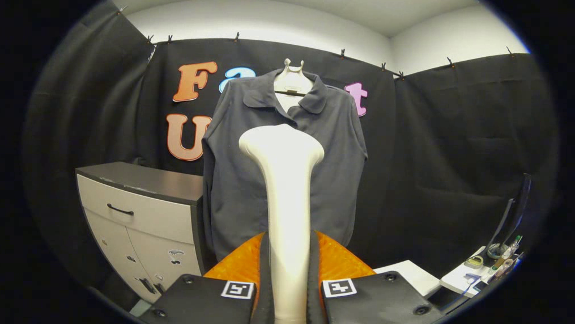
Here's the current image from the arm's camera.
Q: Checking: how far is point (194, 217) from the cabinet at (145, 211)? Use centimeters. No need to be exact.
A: 16 centimeters.
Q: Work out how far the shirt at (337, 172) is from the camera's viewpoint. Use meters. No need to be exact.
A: 0.51 meters.
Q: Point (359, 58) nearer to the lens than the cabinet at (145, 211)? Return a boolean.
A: False
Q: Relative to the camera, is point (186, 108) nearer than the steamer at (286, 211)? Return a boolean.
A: False
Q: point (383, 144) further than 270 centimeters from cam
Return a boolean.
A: False
